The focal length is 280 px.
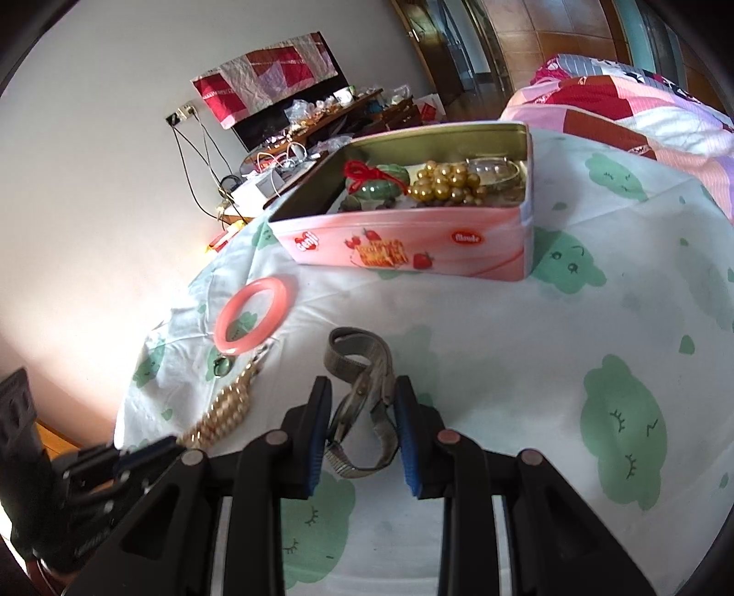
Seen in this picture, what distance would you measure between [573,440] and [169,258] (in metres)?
1.561

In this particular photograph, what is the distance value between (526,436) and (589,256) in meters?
0.112

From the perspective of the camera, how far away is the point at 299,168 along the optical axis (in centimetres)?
110.6

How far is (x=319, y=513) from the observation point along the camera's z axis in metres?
0.105

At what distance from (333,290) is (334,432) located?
0.378 feet

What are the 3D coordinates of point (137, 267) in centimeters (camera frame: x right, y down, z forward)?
(-110.2, -22.5, 107.1)

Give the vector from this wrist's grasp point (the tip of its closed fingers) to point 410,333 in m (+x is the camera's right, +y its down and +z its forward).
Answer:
(0.027, -0.026, 0.020)

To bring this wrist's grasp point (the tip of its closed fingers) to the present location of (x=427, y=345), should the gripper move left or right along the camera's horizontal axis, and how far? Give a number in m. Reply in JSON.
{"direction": "right", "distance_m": 0.034}

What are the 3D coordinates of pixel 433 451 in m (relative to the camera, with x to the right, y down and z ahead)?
(0.022, 0.041, 0.073)

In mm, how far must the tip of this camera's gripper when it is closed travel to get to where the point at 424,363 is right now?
34

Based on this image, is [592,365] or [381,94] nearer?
[592,365]

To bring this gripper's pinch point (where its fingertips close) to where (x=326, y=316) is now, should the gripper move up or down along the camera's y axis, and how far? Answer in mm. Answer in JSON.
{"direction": "up", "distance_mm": 34}

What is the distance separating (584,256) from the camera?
123mm

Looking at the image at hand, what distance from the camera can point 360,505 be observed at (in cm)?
10.2

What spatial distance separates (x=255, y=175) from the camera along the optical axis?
1124mm

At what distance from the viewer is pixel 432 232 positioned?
0.143 meters

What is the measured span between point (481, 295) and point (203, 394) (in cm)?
20.6

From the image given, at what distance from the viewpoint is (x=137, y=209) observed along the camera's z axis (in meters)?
0.986

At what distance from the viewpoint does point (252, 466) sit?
0.063m

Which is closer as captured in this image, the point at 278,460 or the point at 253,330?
the point at 278,460

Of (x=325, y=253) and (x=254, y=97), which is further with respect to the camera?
(x=254, y=97)

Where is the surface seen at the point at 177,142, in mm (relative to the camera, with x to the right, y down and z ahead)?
(-912, -860, 1006)

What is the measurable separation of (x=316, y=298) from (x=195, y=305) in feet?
0.537

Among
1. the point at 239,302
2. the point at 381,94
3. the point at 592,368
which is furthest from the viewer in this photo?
the point at 381,94

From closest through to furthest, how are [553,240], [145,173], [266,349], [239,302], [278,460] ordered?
[278,460] < [553,240] < [266,349] < [239,302] < [145,173]

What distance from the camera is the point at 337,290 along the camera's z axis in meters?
0.196

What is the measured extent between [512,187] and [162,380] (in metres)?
0.350
